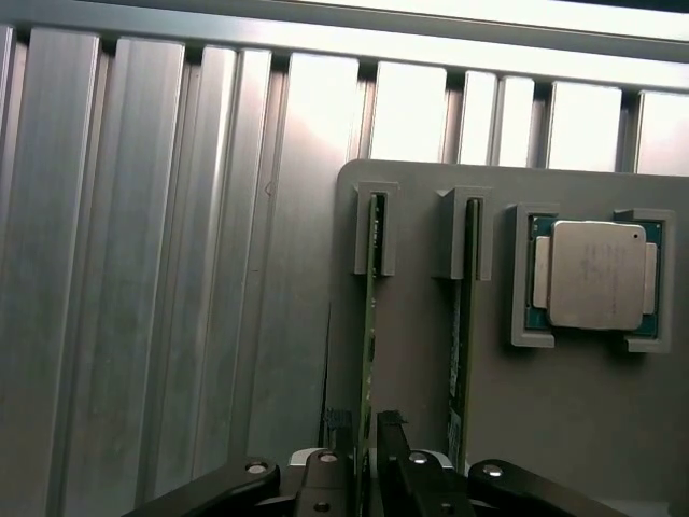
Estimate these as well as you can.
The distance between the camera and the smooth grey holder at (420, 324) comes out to 7.1 inches.
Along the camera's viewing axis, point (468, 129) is 7.4 inches out.
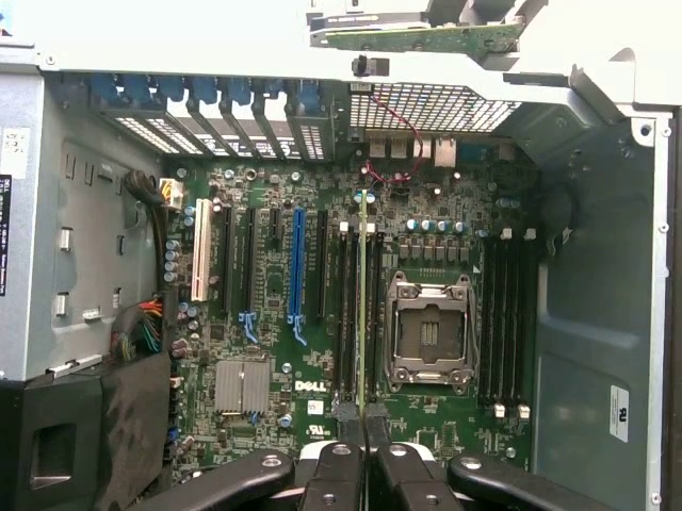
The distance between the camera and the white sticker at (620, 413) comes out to 9.8 inches.
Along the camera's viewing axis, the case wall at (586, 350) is 11.3 inches out.
